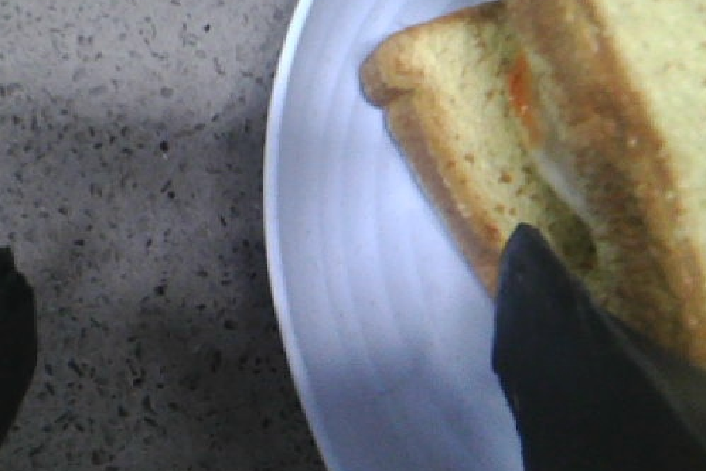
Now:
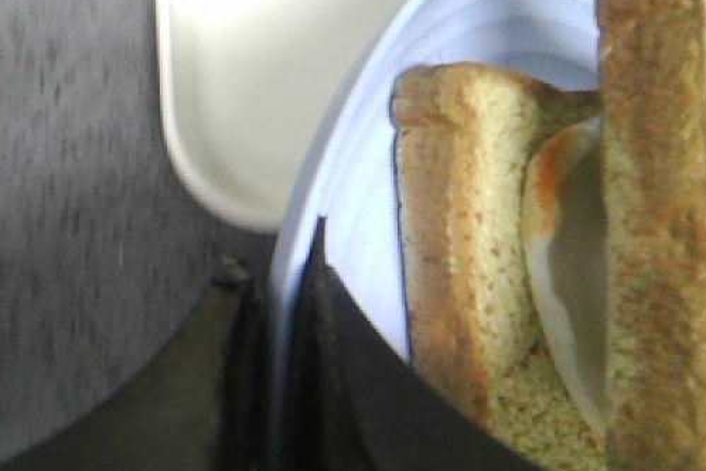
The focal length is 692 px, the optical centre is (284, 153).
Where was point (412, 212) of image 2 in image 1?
moved
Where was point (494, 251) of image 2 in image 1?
moved
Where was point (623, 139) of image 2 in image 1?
moved
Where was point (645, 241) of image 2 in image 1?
moved
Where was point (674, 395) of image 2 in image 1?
moved
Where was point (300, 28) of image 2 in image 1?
out of view
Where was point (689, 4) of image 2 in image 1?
moved
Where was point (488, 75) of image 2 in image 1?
moved
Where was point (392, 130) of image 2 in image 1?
moved
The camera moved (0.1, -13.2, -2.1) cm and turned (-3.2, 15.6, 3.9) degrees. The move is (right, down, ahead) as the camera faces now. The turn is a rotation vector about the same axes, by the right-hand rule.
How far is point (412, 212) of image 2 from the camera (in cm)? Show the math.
In image 1: it moved, so can't triangulate
Depth by eye ≈ 16.0 cm
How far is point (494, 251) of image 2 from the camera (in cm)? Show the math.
In image 1: it moved, so can't triangulate
Depth by eye ≈ 15.0 cm
